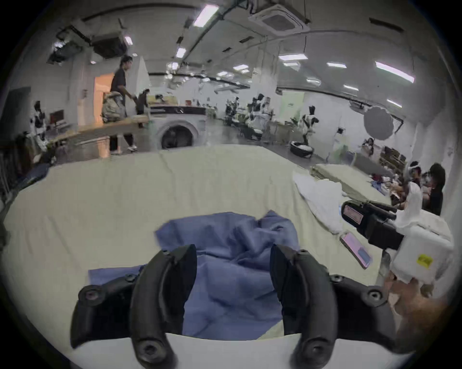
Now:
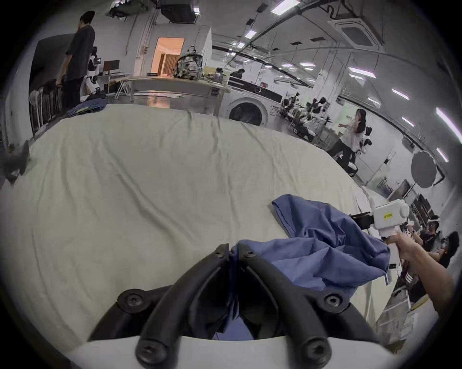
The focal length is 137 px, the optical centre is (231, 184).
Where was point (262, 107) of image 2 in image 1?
[189, 125]
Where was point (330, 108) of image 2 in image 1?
[272, 101]
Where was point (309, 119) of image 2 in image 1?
[252, 119]
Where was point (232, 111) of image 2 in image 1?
[164, 138]
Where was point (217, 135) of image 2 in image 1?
[126, 175]
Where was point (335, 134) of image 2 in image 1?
[282, 125]
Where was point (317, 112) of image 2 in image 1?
[257, 109]
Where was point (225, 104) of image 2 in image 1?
[153, 134]
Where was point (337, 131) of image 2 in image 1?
[282, 121]
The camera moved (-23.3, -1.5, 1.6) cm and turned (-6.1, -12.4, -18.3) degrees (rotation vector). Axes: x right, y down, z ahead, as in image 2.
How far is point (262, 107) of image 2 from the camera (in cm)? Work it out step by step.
Same point in image 1: (189, 125)
Lens distortion: too large to triangulate
Estimated depth ≈ 121.3 cm
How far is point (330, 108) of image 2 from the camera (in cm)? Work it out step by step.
Same point in image 1: (272, 101)
Lens distortion: too large to triangulate
Estimated depth ≈ 471.5 cm
